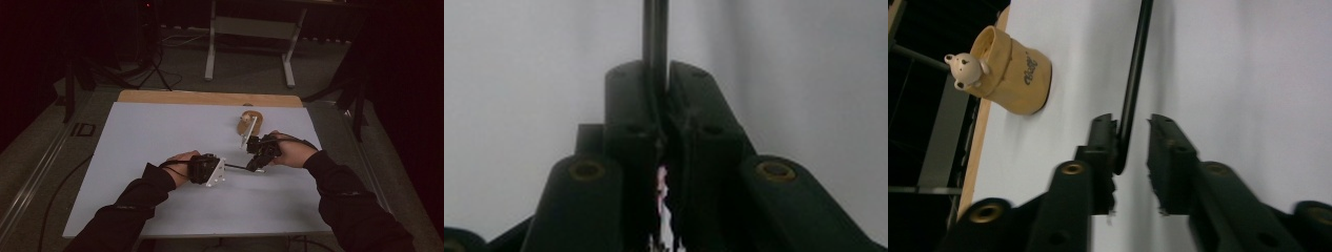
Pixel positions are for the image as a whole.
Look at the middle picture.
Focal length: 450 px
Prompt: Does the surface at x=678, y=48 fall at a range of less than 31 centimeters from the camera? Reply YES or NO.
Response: YES

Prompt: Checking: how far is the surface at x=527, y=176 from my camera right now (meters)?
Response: 0.193 meters

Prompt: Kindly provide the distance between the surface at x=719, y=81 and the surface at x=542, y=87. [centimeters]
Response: 7.4 centimeters

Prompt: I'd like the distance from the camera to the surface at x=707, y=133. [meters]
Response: 0.082 meters

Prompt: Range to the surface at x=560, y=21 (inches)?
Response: 7.1 inches

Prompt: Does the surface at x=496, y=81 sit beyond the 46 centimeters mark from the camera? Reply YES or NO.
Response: NO

